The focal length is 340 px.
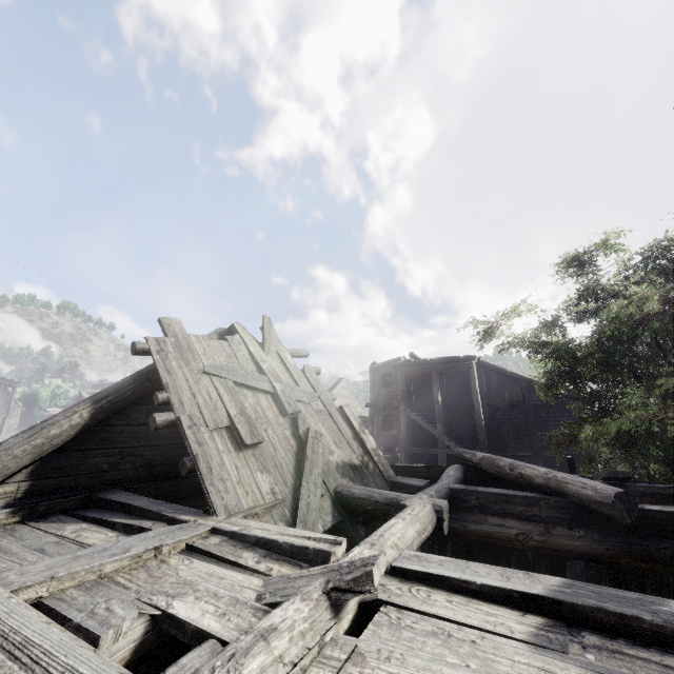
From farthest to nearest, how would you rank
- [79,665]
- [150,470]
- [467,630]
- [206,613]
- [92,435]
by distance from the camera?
1. [150,470]
2. [92,435]
3. [206,613]
4. [467,630]
5. [79,665]

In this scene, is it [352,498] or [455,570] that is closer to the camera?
[455,570]

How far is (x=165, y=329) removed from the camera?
6121 mm

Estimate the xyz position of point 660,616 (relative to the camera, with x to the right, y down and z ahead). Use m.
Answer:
(2.06, 1.77, 2.14)

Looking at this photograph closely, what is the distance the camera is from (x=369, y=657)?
1.86 m

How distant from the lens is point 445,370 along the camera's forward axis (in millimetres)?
21219

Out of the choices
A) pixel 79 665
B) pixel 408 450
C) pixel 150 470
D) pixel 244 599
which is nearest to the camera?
pixel 79 665

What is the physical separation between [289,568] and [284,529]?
0.65m

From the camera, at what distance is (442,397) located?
22750mm

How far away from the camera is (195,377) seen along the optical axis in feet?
18.5

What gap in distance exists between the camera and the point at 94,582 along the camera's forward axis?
271 cm

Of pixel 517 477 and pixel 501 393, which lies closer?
pixel 517 477

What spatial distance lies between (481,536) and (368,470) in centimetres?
225

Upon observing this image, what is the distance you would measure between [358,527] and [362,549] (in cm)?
273

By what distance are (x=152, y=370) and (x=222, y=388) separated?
1.35 m

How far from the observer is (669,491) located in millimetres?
6750

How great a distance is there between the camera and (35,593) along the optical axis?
243 centimetres

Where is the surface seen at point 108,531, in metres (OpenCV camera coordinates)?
(-2.70, 2.31, 4.00)

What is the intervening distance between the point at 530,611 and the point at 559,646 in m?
0.36

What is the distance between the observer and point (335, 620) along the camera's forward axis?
2.19 m

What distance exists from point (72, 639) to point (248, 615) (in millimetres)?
1025

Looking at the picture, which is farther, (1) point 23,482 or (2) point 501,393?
(2) point 501,393

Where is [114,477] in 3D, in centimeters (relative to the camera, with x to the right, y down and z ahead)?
(-359, 227, 544)
